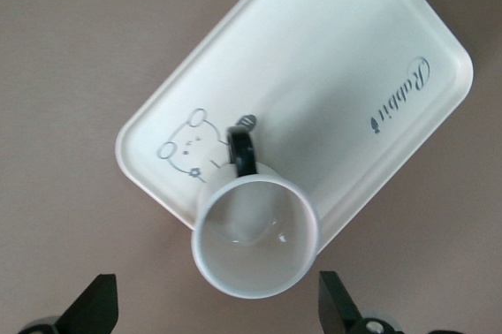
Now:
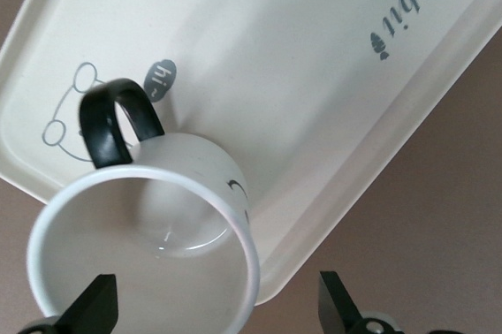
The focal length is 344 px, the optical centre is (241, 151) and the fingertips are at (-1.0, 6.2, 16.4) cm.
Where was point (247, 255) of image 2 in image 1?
[314, 228]
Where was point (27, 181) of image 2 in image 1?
[144, 181]
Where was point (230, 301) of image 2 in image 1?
[293, 262]
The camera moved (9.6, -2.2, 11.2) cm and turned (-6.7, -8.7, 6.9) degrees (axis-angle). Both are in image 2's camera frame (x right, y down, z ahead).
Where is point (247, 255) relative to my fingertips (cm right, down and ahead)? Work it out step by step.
In image 1: (314, 228)
Lens distortion: small
Corrected for the turn = (314, 228) rotated by (6.7, 8.7, -6.9) degrees = (376, 177)
Shift in x = 376 - 247 = 129 px
Pixels from centre = 376 - 241 = 135 px
Depth = (focal length * move right - pixels from centre * move ahead) / shift = (344 * 9.6 - 135 * 11.2) / 129 = (3302.4 - 1512) / 129 = 1790.4 / 129 = 13.9 cm
Right of the camera = (x - centre x) * depth / focal length = (247 - 241) * 13.9 / 344 = 0.2 cm
Down from the camera = (y - centre y) * depth / focal length = (255 - 151) * 13.9 / 344 = 4.2 cm
From the fingertips = (right, down, depth) - fingertips = (0.2, 4.2, 13.9) - (-1.0, 6.2, 16.4) = (1.2, -2.0, -2.5) cm
If I closed now, would that point be between the fingertips? no
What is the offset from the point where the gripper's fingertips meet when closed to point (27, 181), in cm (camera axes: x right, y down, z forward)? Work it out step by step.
In image 1: (144, 181)
Lens distortion: small
Corrected for the turn = (144, 181) rotated by (6.7, 8.7, -6.9) degrees = (200, 148)
Shift in x = 200 - 27 = 173 px
Pixels from centre = 200 - 241 = -41 px
Depth = (focal length * move right - pixels from centre * move ahead) / shift = (344 * 9.6 - (-41) * 11.2) / 173 = (3302.4 - (-459.2)) / 173 = 3761.6 / 173 = 21.7 cm
Right of the camera = (x - centre x) * depth / focal length = (27 - 241) * 21.7 / 344 = -13.5 cm
Down from the camera = (y - centre y) * depth / focal length = (181 - 151) * 21.7 / 344 = 1.9 cm
From the fingertips = (right, down, depth) - fingertips = (-13.5, 1.9, 21.7) - (-1.0, 6.2, 16.4) = (-12.5, -4.3, 5.3) cm
If I closed now, would that point be between the fingertips? no
